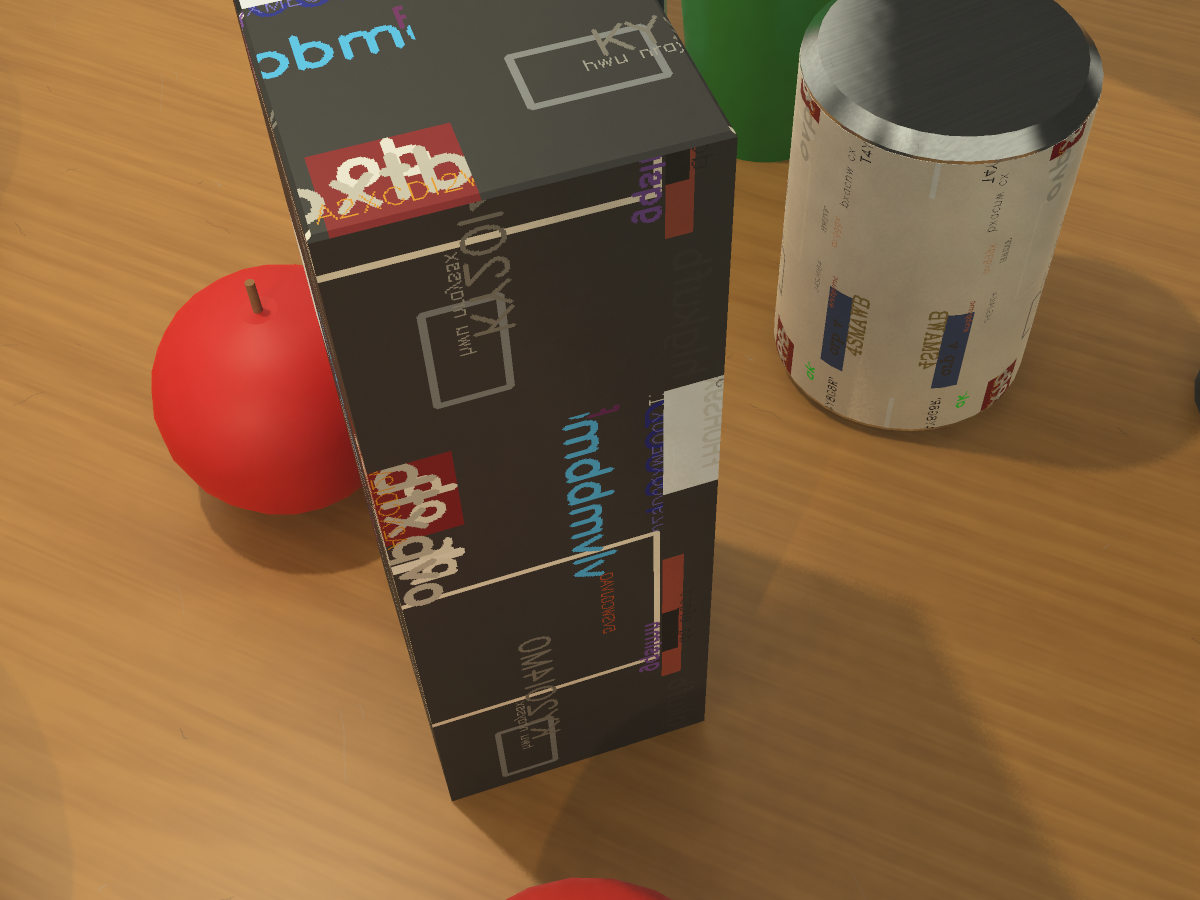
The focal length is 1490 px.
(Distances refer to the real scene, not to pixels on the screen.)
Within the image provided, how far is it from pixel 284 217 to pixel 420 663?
0.23 m

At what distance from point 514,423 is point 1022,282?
7.25 inches

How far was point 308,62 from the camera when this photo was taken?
23.8 centimetres

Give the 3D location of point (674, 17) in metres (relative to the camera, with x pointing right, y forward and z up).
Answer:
(0.028, 0.554, 0.161)

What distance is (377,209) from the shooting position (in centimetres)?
21.7

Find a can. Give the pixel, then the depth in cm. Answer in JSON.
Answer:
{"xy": [927, 200], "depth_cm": 35.9}

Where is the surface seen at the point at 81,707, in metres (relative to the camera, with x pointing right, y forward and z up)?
(-0.134, 0.387, -0.067)

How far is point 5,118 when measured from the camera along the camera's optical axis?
20.87 inches

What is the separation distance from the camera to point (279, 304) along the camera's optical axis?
0.39 meters

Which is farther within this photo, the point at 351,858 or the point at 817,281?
the point at 817,281

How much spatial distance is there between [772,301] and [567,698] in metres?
0.17

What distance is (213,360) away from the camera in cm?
37.8

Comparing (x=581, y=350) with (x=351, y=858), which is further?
(x=351, y=858)

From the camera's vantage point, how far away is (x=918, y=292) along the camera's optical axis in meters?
0.38

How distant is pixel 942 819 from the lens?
362 mm

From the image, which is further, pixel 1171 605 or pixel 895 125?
pixel 1171 605

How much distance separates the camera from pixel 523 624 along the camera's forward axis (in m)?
0.31

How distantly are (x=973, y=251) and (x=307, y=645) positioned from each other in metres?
0.20
